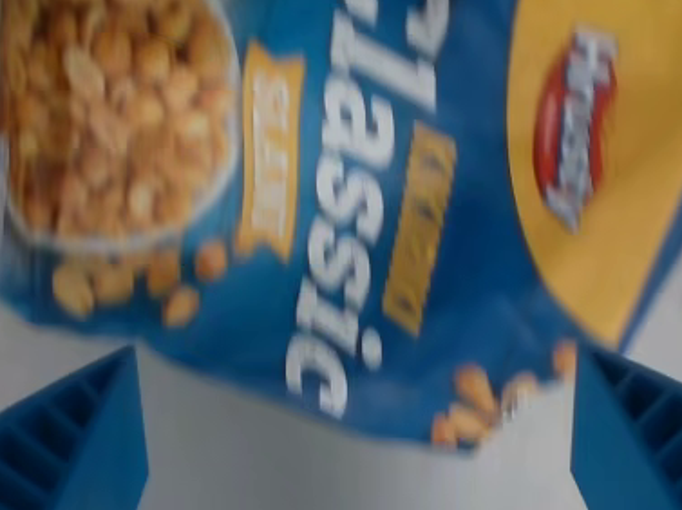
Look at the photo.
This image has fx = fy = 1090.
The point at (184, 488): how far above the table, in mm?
0

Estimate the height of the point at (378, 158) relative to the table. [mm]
17

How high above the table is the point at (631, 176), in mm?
34

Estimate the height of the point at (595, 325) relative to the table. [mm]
36

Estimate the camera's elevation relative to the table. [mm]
303

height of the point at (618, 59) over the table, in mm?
30

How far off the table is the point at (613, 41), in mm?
29

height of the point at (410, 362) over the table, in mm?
27

